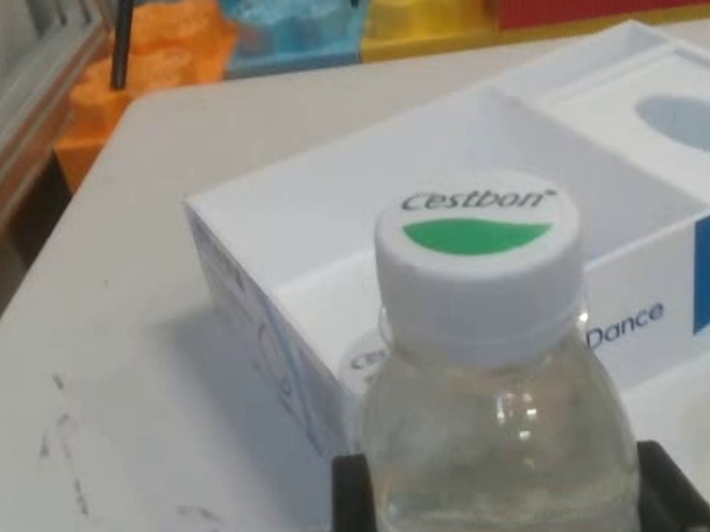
> Estimate how far the spot at (662, 137) lies from the spot at (276, 140) in the physical scene.
It comes to 314 mm.
> What's the depth of the spot at (15, 440) in this frame?
The camera is 547 mm from the spot at (15, 440).
> Which has the larger distance to the camera, the spot at (22, 52) or the spot at (276, 140)?
The spot at (22, 52), by depth.
> In the actual world, the spot at (22, 52) is how far from the spot at (684, 130)?
Roughly 804 mm in a straight line.
> What's the straight distance from the spot at (15, 440) over to the spot at (325, 101)?
It's about 384 mm.
> How far is the spot at (684, 130) from me, looking through this camera?
It's roughly 588 mm from the lens.
> From the viewpoint of this shot, is the spot at (662, 137) under 380 mm away? Yes or no?
no
